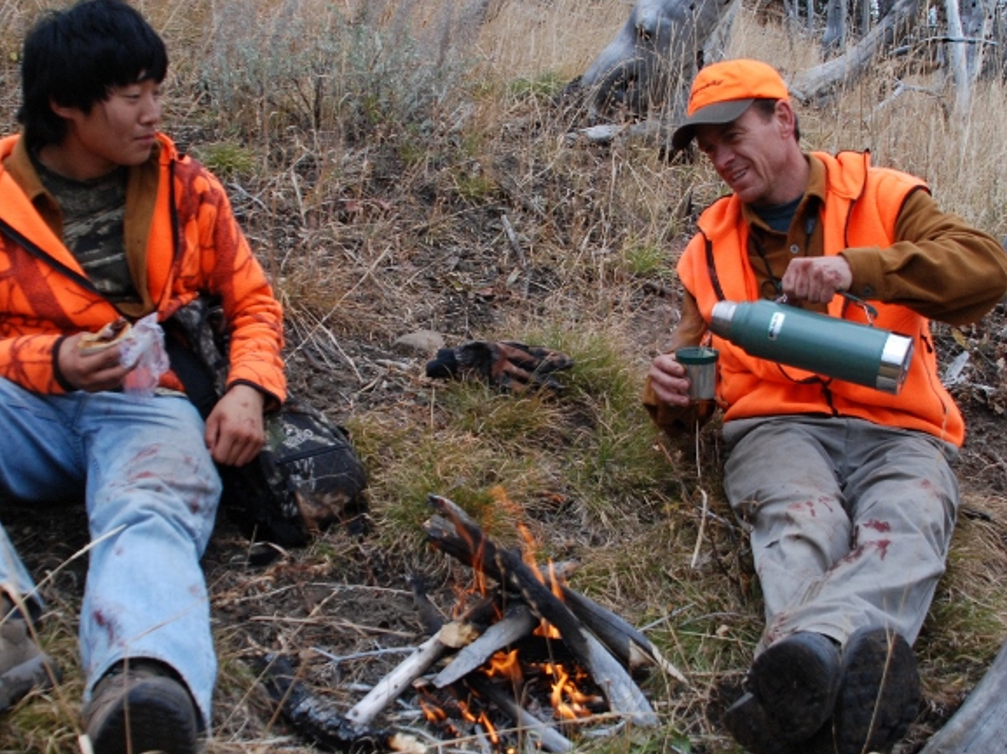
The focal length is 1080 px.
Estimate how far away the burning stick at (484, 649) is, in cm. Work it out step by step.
Opposite edges: (439, 687), (528, 606)
Real size ≈ 27.8 cm
Apparent size = √((528 − 439)² + (687 − 606)²) = 120 px
Depth = focal length × real size / apparent size = 1080 × 27.8 / 120 = 250.2 cm
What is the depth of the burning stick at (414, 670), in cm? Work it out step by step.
Opposite edges: (348, 721), (469, 623)
Real size ≈ 35.0 cm
Apparent size = √((469 − 348)² + (721 − 623)²) = 156 px
Depth = focal length × real size / apparent size = 1080 × 35.0 / 156 = 242.3 cm
